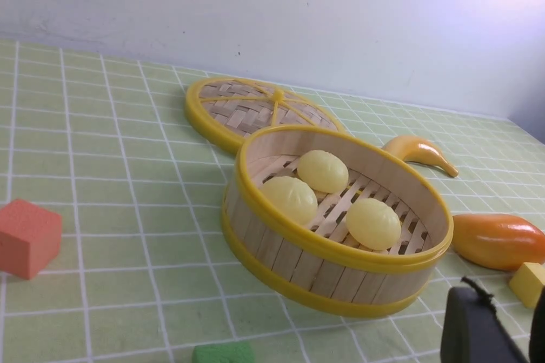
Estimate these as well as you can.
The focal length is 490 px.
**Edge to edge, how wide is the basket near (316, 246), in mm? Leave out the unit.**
189

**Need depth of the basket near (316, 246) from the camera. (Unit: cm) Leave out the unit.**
37.3

